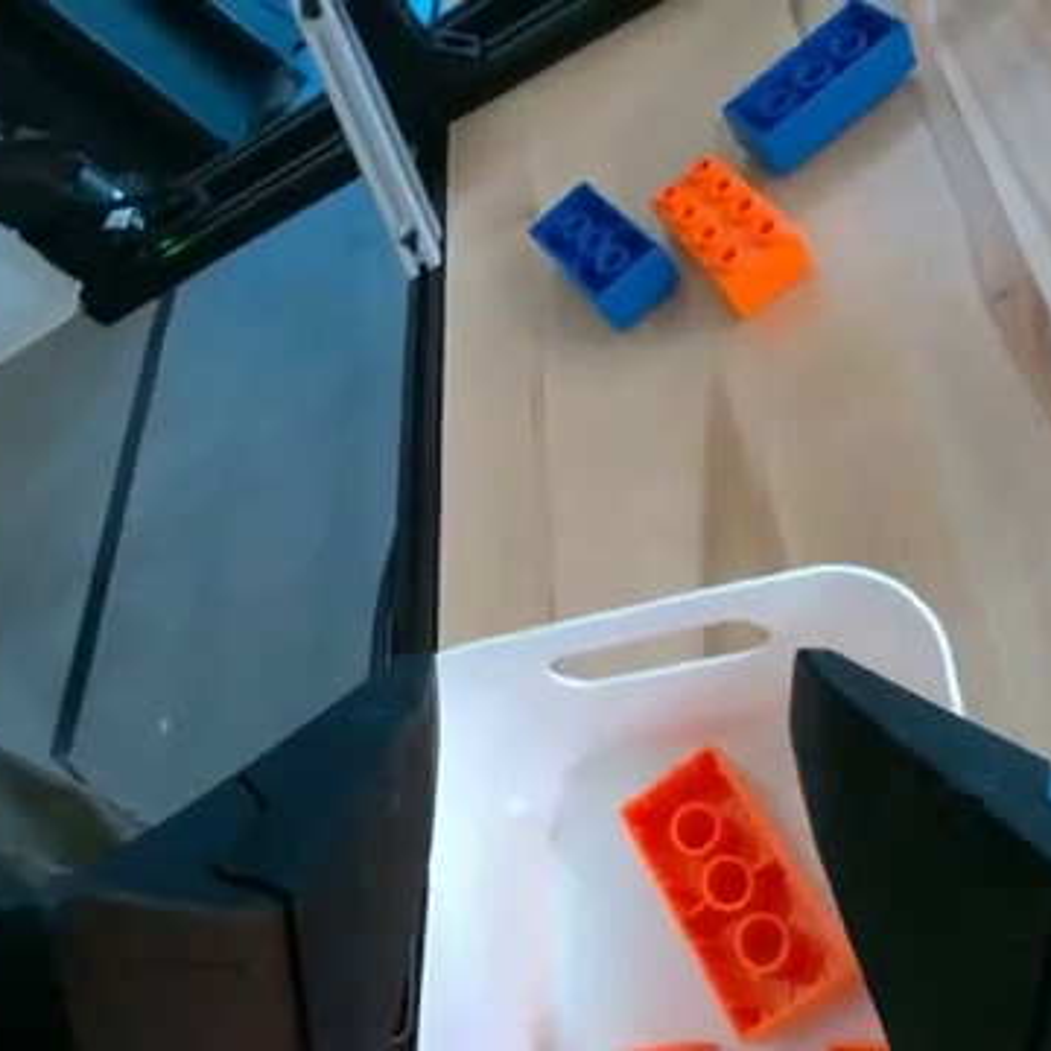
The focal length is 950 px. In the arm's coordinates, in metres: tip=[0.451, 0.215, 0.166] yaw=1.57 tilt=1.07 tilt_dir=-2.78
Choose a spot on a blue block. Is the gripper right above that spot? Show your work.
Blue block: pixel (623, 272)
Spot straight below the gripper: (949, 938)
Error right in the picture ≈ -0.054 m
Error up in the picture ≈ 0.235 m
Picture right, in the arm's axes = (cos(yaw), sin(yaw)) = (cos(1.57), sin(1.57)) = (0.001, 1.000)
Picture up, in the arm's axes = (-sin(yaw), cos(yaw)) = (-1.000, 0.001)
Move = error right * picture right + error up * picture up = -0.054 * (0.001, 1.000) + 0.235 * (-1.000, 0.001) = (-0.235, -0.054) m
Target = tip + move = (0.451, 0.215) + (-0.235, -0.054) = (0.216, 0.161) m
Distance to move = sqrt((-0.235)^2 + (-0.054)^2) = 0.241 m
Lined up (within 0.02 m)? 0.241 >= 0.02, so no
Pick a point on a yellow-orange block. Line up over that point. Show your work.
Yellow-orange block: pixel (728, 223)
Spot straight below the gripper: (949, 938)
Error right in the picture ≈ -0.012 m
Error up in the picture ≈ 0.239 m
Picture right, in the arm's axes = (cos(yaw), sin(yaw)) = (cos(1.57), sin(1.57)) = (0.001, 1.000)
Picture up, in the arm's axes = (-sin(yaw), cos(yaw)) = (-1.000, 0.001)
Move = error right * picture right + error up * picture up = -0.012 * (0.001, 1.000) + 0.239 * (-1.000, 0.001) = (-0.239, -0.012) m
Target = tip + move = (0.451, 0.215) + (-0.239, -0.012) = (0.212, 0.203) m
Distance to move = sqrt((-0.239)^2 + (-0.012)^2) = 0.239 m
Lined up before moving (within 0.02 m)? 0.239 >= 0.02, so no
